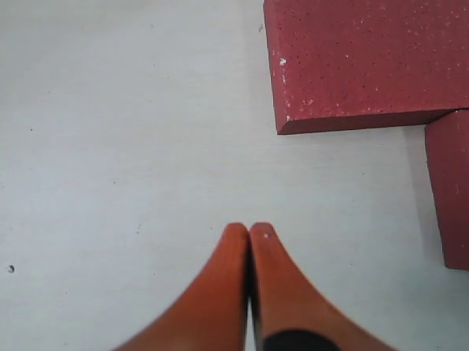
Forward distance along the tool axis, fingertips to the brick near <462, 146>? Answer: 17 cm.
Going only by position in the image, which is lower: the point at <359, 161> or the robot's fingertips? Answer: The robot's fingertips.
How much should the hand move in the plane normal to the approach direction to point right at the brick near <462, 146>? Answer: Right 16 cm, then down 3 cm.
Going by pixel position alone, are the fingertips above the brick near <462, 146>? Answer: No.
